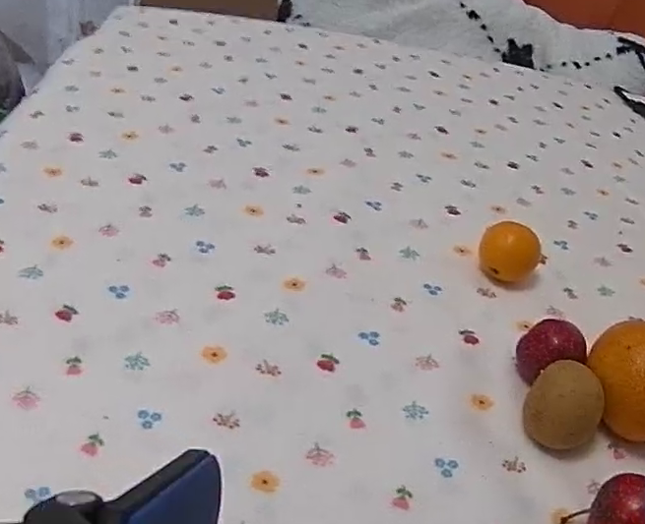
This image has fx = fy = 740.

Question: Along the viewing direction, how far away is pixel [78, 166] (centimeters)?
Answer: Roughly 31.1 cm from the viewpoint.

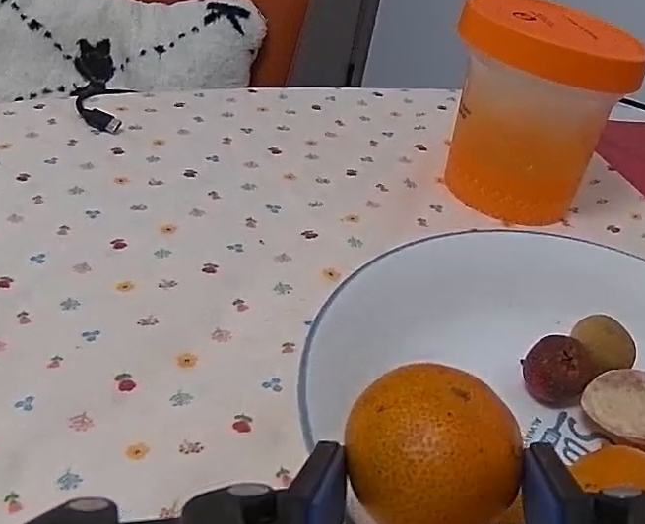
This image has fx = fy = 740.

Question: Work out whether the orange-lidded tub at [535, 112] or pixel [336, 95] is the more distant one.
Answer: Pixel [336, 95], I'd say.

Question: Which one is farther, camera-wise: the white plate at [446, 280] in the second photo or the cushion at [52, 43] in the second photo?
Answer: The cushion, it's more distant.

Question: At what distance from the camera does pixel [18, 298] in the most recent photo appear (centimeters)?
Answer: 28.5 cm or so.

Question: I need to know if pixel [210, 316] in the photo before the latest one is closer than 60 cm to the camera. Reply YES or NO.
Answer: YES

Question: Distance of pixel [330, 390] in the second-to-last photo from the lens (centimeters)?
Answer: The camera is 23.3 cm from pixel [330, 390] in the second-to-last photo.

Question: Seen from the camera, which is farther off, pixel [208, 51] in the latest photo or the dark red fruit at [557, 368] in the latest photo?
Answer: Probably pixel [208, 51] in the latest photo.

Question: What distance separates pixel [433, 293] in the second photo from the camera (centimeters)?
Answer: Close to 28.1 cm.

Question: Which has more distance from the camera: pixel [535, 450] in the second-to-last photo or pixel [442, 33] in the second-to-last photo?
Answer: Pixel [442, 33] in the second-to-last photo, it's more distant.

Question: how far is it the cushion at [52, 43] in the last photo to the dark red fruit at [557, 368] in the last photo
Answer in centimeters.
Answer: About 65.1 cm.

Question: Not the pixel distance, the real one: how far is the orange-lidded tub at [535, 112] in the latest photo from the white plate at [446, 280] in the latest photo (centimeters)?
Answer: Looks like 12.2 cm.

